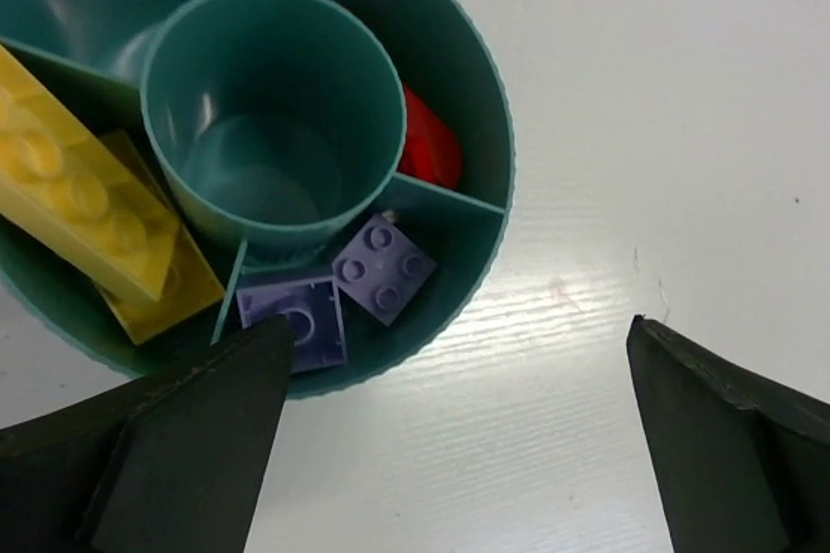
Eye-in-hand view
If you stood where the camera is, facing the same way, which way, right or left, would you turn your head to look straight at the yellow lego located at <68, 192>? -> Left.
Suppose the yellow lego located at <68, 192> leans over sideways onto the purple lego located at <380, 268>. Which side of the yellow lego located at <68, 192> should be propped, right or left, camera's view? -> Right.
